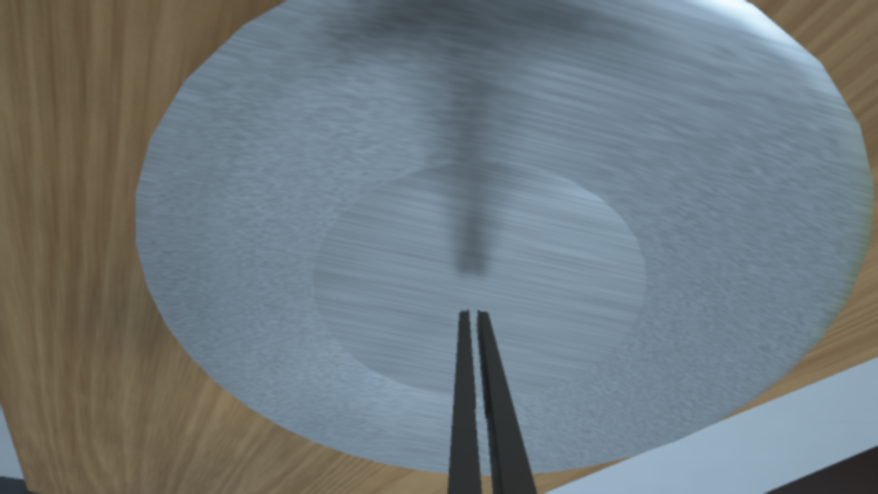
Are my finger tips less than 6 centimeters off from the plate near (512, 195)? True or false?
true
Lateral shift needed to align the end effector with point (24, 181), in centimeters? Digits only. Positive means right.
-13.8
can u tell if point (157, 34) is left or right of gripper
left
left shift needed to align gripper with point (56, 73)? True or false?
true
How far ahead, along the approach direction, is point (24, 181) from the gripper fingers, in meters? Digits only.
0.021
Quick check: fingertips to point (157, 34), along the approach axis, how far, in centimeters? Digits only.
1.8
